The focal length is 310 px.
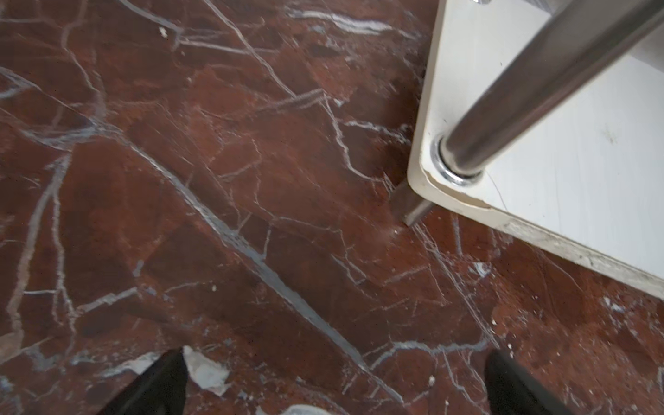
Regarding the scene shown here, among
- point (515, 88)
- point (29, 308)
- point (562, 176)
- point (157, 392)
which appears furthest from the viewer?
point (562, 176)

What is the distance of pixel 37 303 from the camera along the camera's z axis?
153 millimetres

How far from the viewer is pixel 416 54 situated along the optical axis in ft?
0.952

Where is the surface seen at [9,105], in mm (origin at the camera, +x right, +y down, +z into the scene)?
(-188, -56, 183)

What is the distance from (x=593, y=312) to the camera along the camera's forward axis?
228 mm

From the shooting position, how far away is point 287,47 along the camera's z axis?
253mm

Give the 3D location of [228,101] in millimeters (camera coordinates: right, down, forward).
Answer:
(-73, -70, 220)

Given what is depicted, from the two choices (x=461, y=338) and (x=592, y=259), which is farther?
(x=461, y=338)

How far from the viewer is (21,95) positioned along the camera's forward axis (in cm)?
18.7

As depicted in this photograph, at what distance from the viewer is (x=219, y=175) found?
0.651ft

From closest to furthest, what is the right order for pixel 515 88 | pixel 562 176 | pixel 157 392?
pixel 157 392
pixel 515 88
pixel 562 176

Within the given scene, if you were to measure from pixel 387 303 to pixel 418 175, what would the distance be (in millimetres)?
78

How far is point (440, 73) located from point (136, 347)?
8.50 inches

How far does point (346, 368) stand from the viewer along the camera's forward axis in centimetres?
17.5

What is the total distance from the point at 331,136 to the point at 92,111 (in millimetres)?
153

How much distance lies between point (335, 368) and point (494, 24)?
0.245m

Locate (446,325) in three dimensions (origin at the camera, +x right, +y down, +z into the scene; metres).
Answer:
(0.072, 0.069, 0.198)

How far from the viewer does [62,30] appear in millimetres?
209

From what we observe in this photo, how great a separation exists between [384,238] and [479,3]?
0.184m

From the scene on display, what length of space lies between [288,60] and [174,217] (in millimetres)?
144

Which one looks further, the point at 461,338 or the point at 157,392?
the point at 461,338

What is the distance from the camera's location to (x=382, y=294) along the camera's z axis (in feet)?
0.641

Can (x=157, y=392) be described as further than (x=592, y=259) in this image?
No
